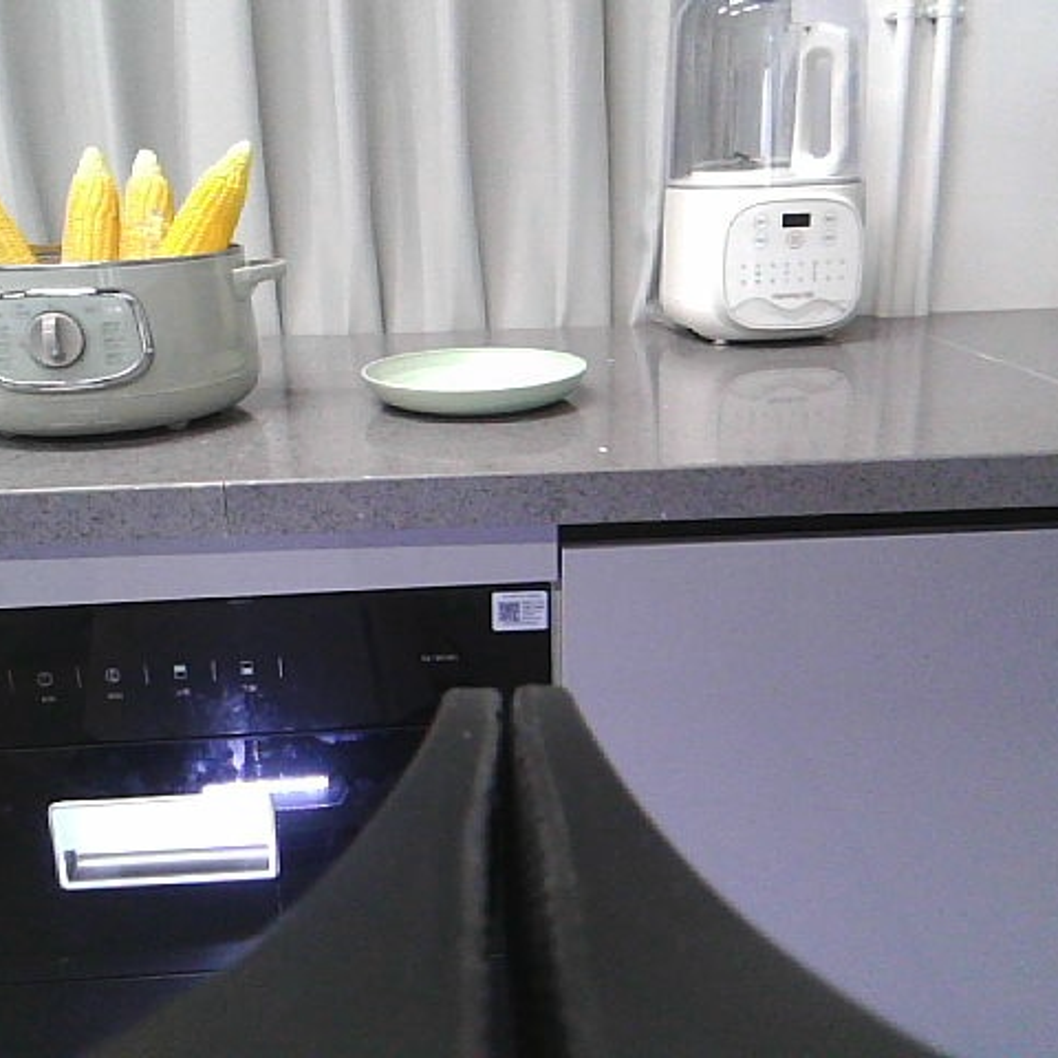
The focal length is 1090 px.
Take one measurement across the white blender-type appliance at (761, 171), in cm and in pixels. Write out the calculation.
True size ~ 22.5 cm
Edge pixels: (662, 171), (856, 171)
Apparent size = 856 - 662 = 194 px
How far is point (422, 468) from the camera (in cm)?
75.9
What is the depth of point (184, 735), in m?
0.80
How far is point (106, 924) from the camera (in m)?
0.85
